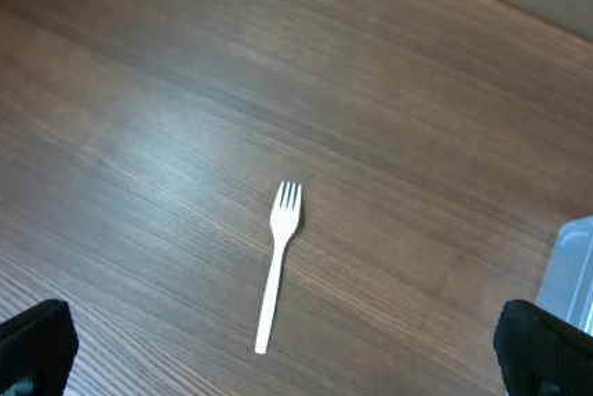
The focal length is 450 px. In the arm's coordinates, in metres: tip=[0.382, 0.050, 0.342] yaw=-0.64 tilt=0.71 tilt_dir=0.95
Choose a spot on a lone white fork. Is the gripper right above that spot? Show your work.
Lone white fork: at (275, 266)
Spot straight below the gripper: (293, 287)
Gap right in the image ≈ -0.019 m
Gap up in the image ≈ 0.019 m
Image right, in the arm's axes = (cos(yaw), sin(yaw)) = (cos(-0.64), sin(-0.64)) = (0.802, -0.597)
Image up, in the arm's axes = (-sin(yaw), cos(yaw)) = (0.597, 0.802)
Move = gap right * image right + gap up * image up = -0.019 * (0.802, -0.597) + 0.019 * (0.597, 0.802) = (-0.004, 0.027) m
Target = tip + move = (0.382, 0.050) + (-0.004, 0.027) = (0.378, 0.077) m
Distance to move = sqrt((-0.004)^2 + 0.027^2) = 0.027 m
Lined up (within 0.02 m)? 0.027 >= 0.02, so no
